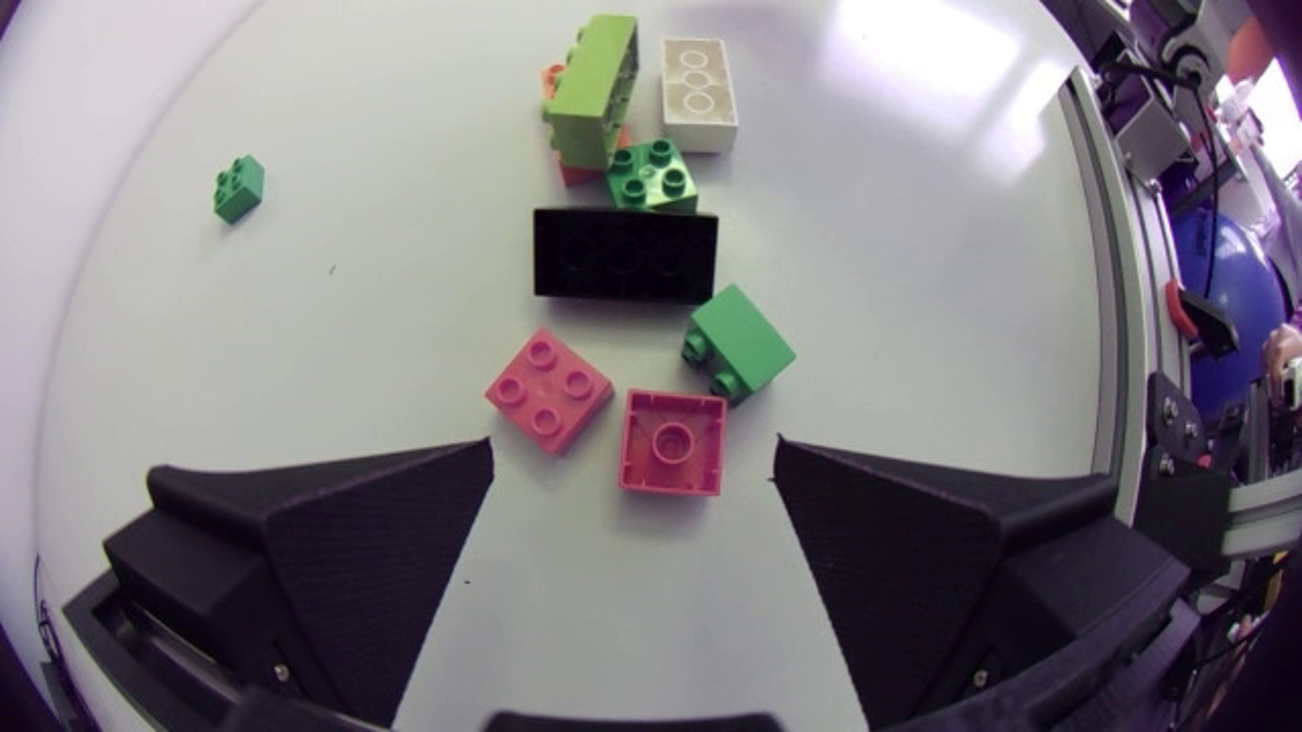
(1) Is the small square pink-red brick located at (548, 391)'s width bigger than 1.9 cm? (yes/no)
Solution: yes
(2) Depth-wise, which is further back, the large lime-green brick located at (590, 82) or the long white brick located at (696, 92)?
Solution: The long white brick is further.
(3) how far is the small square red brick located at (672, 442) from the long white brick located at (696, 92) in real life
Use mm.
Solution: Best guess: 148 mm.
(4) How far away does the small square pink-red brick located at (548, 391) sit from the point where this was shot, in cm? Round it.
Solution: The camera is 15 cm from the small square pink-red brick located at (548, 391).
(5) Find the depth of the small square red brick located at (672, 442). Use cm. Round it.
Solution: About 14 cm from the camera.
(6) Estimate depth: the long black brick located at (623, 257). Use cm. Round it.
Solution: It's 16 cm away.
